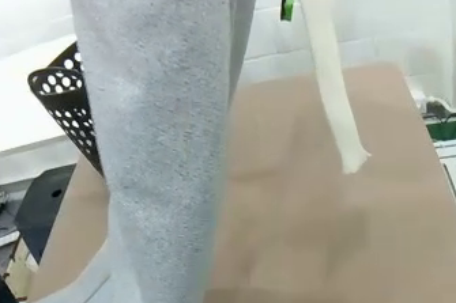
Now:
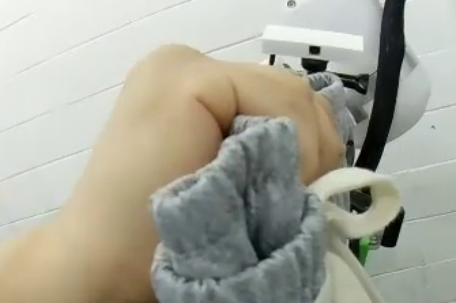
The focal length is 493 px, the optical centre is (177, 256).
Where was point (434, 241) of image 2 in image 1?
[386, 14]
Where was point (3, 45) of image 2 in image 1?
out of view
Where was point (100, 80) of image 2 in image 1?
out of view
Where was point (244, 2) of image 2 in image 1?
out of view
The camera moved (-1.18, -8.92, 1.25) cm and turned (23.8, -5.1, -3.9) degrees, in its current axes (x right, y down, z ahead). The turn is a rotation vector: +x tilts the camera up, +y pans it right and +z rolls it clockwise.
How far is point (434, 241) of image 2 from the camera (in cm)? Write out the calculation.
Match in image 1: (386, 14)
Lens distortion: too large to triangulate
Estimated depth ≈ 160.7 cm
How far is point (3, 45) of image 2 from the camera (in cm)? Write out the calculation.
Match in image 1: out of view, so can't triangulate
Estimated depth ≈ 170.7 cm
